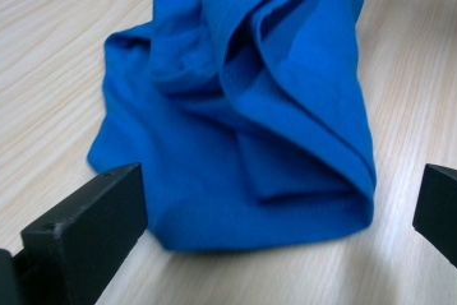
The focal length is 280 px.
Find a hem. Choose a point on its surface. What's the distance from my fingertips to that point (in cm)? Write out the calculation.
Where the fingertips would meet: pixel (278, 171), depth ≈ 11.4 cm
Hem: pixel (259, 232), depth ≈ 10.7 cm
Forward = object depth − fingertip depth = 10.7 − 11.4 = -0.7 cm
Right of the fingertips ≈ -0.8 cm
Down from the fingertips ≈ 2.3 cm
Distance = √(forward² + right² + down²) = √((-0.7)² + (-0.8)² + 2.3²) = 2.5 cm
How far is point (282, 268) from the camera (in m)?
0.106
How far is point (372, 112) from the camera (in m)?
0.149
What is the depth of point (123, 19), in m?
0.191
